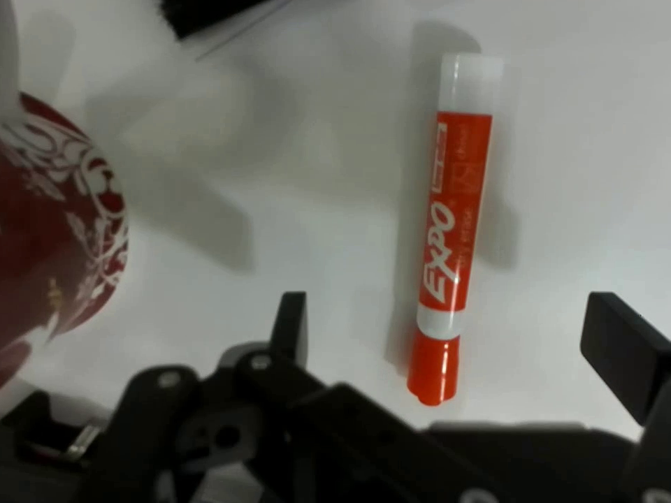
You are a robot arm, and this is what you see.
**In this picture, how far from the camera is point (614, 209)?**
17.5 centimeters

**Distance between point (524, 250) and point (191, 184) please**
11.7 centimeters

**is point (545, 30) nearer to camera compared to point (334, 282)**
yes

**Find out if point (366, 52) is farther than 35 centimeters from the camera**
no

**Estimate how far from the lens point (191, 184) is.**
17.3 centimeters

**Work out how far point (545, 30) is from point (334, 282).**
10.6 centimeters

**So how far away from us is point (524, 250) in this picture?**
18.0 centimeters

